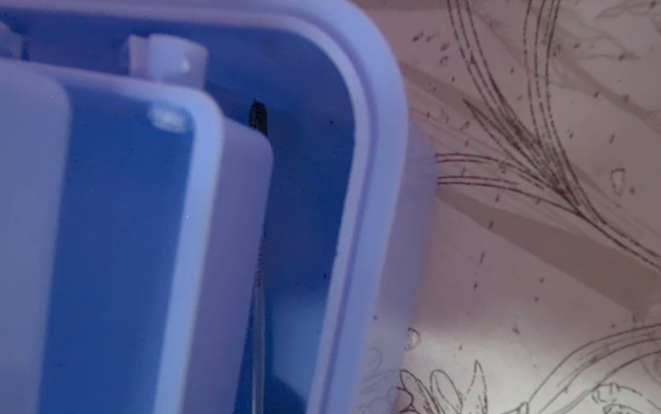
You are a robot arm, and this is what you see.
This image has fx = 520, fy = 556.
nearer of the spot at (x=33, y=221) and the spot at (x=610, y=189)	the spot at (x=33, y=221)
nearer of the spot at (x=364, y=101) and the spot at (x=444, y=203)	the spot at (x=364, y=101)
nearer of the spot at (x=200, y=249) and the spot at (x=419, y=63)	the spot at (x=200, y=249)
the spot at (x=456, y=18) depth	154 mm
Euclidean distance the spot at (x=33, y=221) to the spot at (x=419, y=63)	118 mm
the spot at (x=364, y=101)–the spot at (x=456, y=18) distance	82 mm
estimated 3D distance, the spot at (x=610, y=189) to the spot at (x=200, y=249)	110 mm
